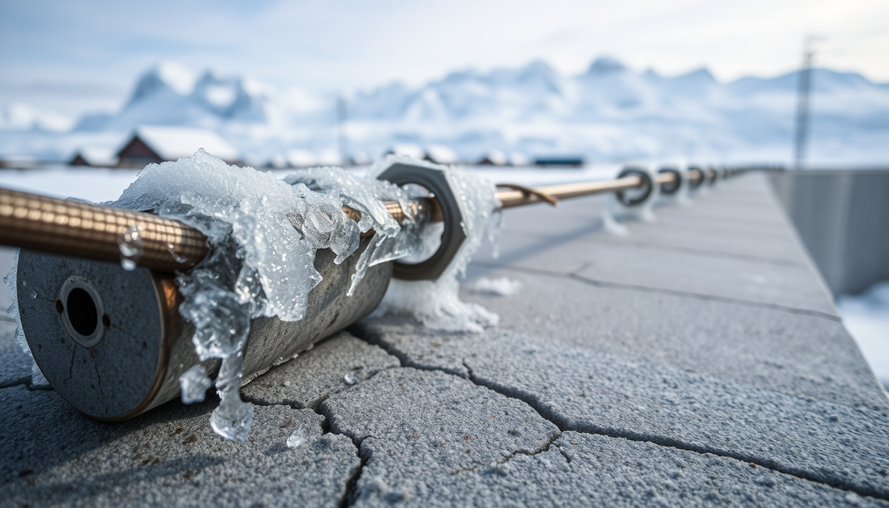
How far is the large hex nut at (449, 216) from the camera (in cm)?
53.1
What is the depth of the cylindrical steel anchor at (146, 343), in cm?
33.0
